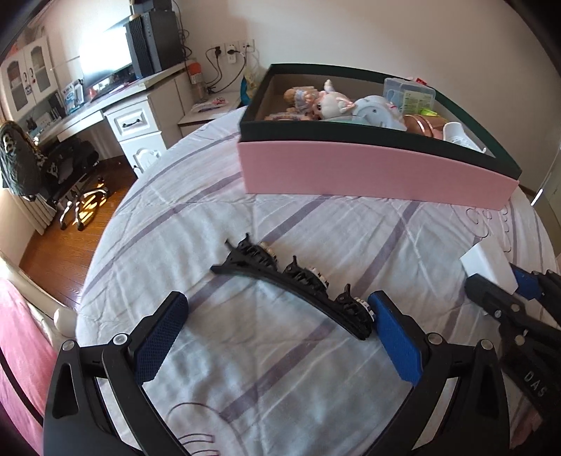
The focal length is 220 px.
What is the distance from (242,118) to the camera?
0.130 m

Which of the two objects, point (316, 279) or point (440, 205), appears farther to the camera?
point (440, 205)

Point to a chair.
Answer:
(42, 164)

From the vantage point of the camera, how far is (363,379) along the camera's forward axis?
8.1 centimetres

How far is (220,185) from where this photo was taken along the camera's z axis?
169mm

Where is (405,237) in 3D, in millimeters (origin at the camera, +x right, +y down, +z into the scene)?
(91, 5, 132)

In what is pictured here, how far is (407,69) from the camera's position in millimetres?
857

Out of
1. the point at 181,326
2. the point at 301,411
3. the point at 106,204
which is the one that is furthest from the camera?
the point at 106,204

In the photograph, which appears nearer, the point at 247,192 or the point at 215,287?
the point at 215,287

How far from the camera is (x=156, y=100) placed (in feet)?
2.406

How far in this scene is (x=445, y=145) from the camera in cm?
11.1

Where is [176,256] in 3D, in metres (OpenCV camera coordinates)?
(-0.064, 0.017, 0.129)

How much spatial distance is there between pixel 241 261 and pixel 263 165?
6.8 cm

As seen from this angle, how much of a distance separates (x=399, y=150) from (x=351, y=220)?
61mm

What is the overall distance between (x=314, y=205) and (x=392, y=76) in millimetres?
296

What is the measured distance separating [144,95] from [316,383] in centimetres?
104.2

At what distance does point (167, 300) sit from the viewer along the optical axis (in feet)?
0.309

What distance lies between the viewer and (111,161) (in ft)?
5.243
